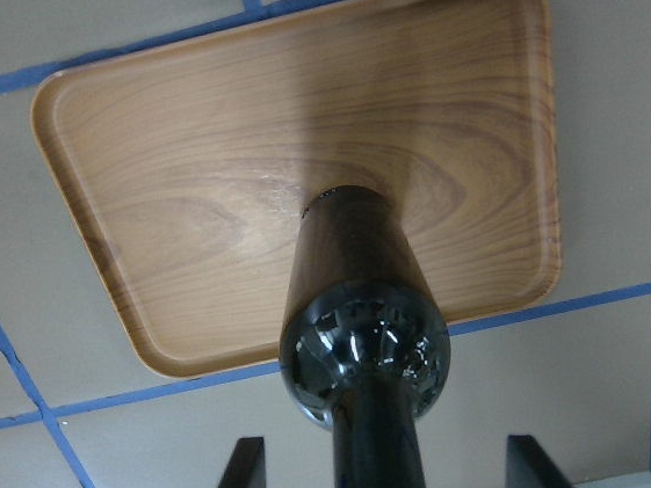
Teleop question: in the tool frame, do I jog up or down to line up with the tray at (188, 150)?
Move up.
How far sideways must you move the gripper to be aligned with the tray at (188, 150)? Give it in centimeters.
About 10.8 centimeters left, I think.
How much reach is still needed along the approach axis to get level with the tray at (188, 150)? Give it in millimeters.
186 millimeters along the approach axis.
